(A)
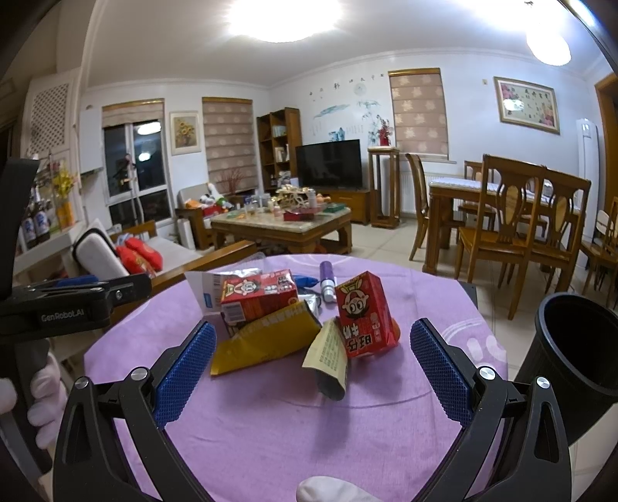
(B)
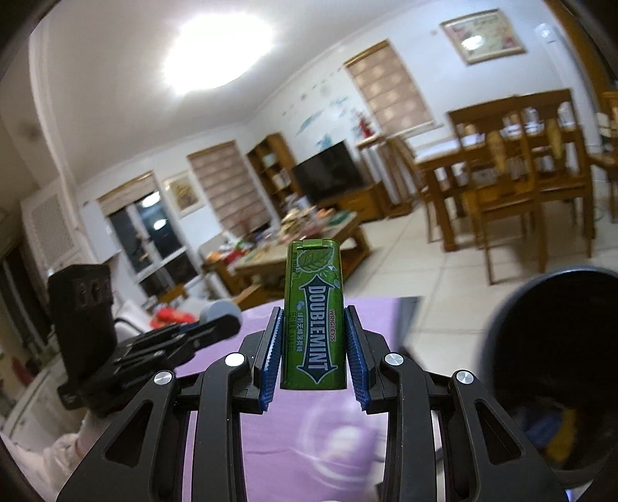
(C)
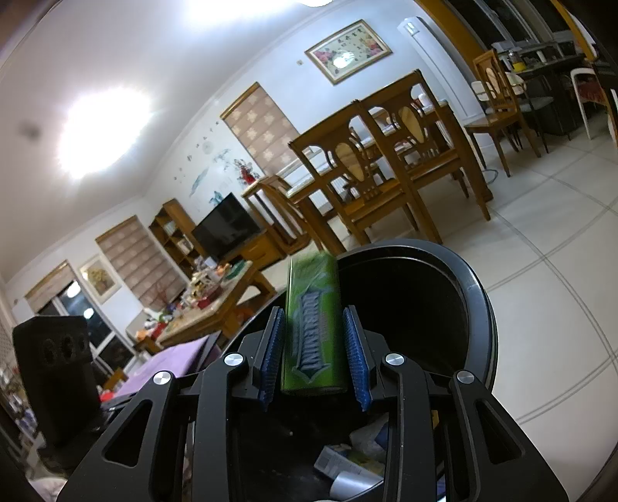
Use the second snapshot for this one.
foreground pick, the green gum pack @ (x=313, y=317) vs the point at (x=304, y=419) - The green gum pack @ (x=313, y=317)
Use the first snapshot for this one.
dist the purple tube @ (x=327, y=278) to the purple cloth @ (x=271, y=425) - 254 millimeters
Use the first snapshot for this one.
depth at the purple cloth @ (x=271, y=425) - 168 millimeters
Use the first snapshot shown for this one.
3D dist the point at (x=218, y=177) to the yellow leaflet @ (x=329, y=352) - 4058 millimeters
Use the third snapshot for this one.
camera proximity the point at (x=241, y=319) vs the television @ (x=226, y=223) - The point at (x=241, y=319)
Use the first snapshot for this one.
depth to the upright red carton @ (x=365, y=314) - 204 millimeters
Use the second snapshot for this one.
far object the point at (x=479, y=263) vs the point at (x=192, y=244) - The point at (x=192, y=244)
